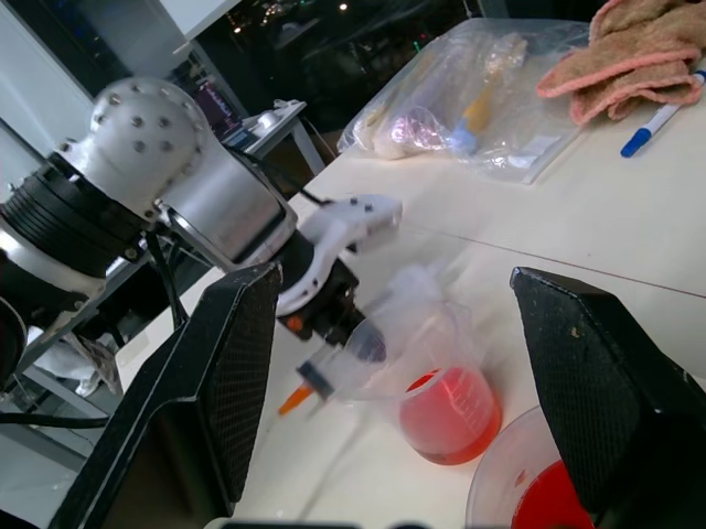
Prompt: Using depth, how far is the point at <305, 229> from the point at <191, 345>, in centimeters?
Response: about 22.2 centimeters

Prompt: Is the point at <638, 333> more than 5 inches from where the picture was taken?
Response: no

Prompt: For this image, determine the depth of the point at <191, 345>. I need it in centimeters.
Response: about 6.4 centimeters

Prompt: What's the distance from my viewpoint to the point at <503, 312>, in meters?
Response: about 0.352 meters

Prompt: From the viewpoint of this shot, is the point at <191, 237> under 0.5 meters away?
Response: yes

